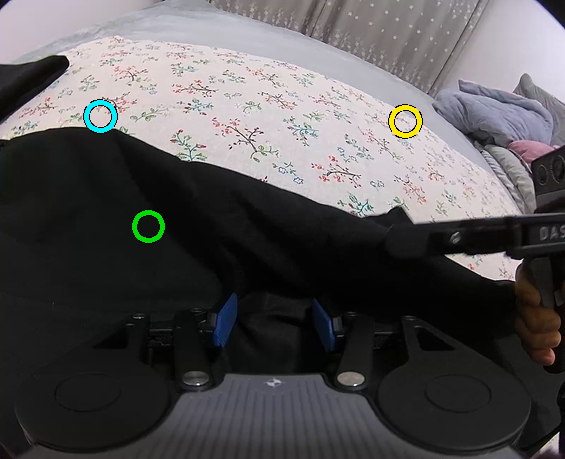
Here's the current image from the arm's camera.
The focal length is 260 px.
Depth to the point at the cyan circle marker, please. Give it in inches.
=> 8.0 inches.
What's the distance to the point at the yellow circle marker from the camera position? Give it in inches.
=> 18.5 inches.
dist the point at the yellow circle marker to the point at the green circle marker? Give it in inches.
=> 21.4 inches.
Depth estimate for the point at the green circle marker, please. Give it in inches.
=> 5.4 inches.
